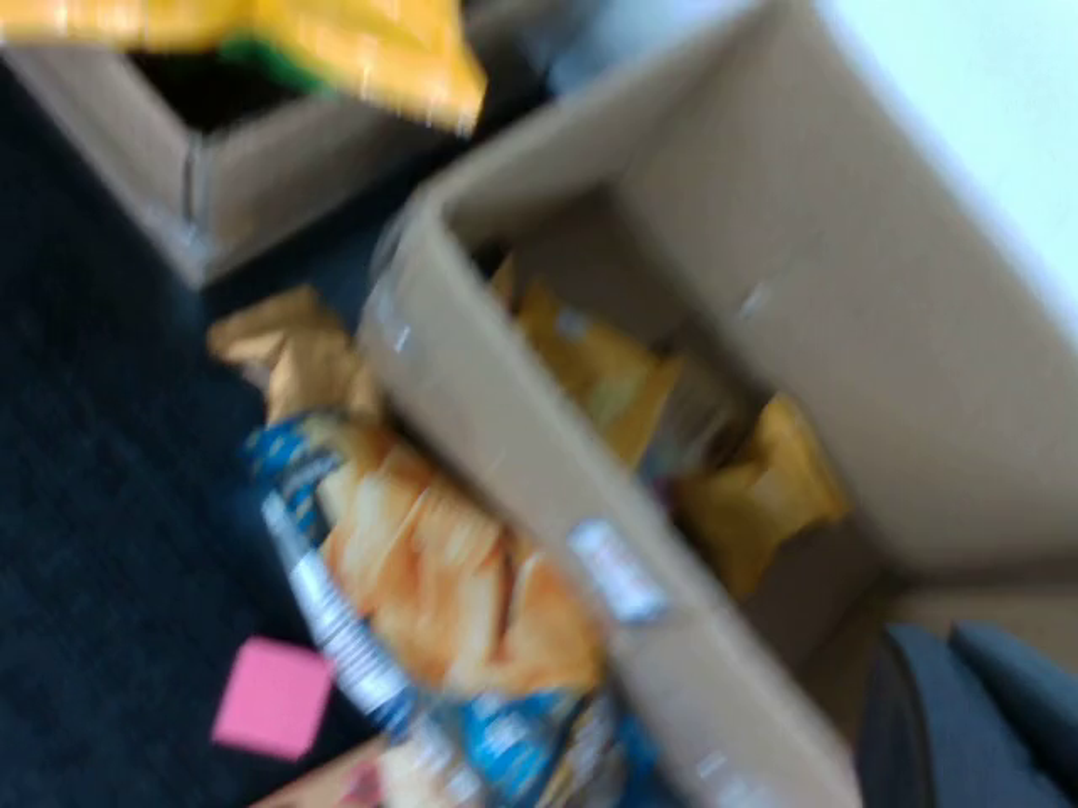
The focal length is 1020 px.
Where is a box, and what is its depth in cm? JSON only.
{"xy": [735, 201], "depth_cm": 48.0}
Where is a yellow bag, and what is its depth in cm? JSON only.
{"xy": [398, 54], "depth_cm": 31.0}
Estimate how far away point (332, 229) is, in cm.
49.6
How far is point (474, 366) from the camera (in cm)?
35.2
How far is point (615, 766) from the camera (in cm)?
44.4
